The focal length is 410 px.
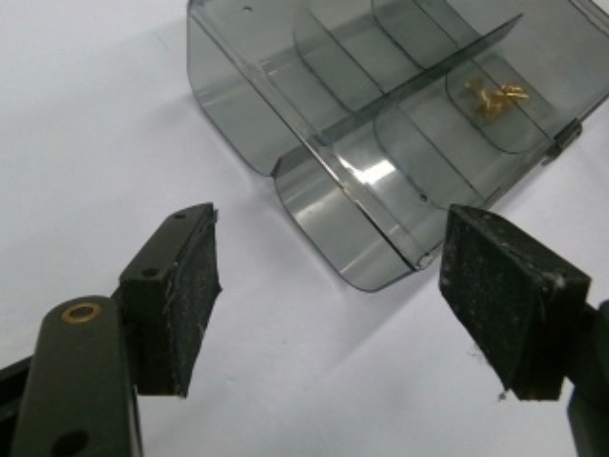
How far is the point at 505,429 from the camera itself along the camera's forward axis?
0.167 metres

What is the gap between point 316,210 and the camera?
17.6cm

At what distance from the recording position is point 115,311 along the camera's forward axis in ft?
0.220

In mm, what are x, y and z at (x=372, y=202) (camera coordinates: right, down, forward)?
(22, -9, 139)

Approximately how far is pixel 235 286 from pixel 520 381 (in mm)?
107

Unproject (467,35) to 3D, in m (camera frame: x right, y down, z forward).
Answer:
(0.099, -0.118, 0.255)

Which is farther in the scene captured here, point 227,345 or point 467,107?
point 467,107

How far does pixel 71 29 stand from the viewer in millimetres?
182

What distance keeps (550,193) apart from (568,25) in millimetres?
88

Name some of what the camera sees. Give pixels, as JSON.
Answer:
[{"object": "small latch", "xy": [564, 143]}]

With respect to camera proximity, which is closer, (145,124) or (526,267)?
(526,267)

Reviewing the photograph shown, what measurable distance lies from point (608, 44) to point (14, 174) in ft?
0.916

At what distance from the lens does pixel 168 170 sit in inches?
6.65

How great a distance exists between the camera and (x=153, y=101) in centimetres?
17.9

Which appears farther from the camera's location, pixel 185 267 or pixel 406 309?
pixel 406 309

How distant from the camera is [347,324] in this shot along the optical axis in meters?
0.165

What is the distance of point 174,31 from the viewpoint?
19.6cm

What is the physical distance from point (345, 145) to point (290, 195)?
40 mm
